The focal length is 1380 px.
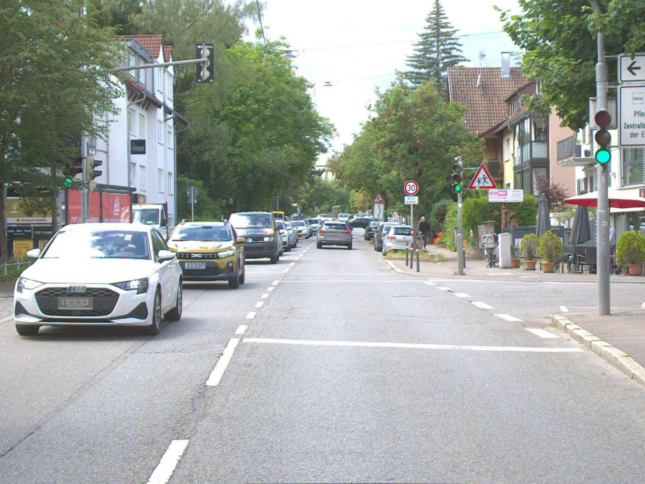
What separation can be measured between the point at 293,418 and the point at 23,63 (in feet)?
60.8

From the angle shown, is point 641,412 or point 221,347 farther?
point 221,347

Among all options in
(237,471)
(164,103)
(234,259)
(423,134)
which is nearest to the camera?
(237,471)

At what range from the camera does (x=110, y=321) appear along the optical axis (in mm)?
17325

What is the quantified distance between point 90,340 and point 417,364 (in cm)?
445

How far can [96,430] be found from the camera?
10096 millimetres

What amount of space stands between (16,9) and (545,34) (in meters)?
12.0

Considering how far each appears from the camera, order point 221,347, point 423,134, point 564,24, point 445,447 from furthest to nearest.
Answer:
1. point 423,134
2. point 564,24
3. point 221,347
4. point 445,447

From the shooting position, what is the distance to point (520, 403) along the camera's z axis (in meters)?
12.0

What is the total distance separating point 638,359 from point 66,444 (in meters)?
7.36

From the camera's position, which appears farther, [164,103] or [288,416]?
[164,103]

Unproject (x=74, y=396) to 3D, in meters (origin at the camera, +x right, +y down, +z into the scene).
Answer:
(-2.15, 1.33, 12.01)

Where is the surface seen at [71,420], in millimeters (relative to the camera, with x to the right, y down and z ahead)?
(-1934, 1366, 10664)

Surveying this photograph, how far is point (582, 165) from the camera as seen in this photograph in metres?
59.3

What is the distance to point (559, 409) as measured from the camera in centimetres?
1178

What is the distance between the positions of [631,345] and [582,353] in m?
0.63

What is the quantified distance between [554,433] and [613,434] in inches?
17.5

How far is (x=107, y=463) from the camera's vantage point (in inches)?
345

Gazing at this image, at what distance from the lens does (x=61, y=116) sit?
32.8 m

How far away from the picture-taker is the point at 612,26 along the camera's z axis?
20.2 metres

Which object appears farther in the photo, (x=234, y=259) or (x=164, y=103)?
(x=164, y=103)

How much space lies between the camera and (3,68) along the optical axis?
2847 cm

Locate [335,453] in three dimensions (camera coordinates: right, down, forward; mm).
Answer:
(88, 1399, 9228)
